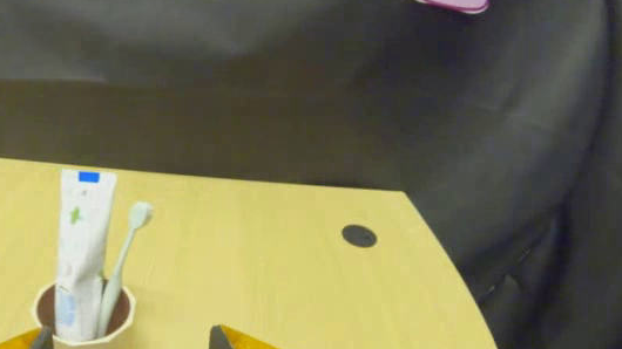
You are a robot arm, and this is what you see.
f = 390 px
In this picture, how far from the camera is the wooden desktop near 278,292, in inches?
15.6 inches.
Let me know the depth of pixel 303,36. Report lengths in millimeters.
523 millimeters.
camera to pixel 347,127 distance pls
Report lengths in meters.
0.610 meters.
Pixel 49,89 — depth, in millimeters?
483 millimeters.
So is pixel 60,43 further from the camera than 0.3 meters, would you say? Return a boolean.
True
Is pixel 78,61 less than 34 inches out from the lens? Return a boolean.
True
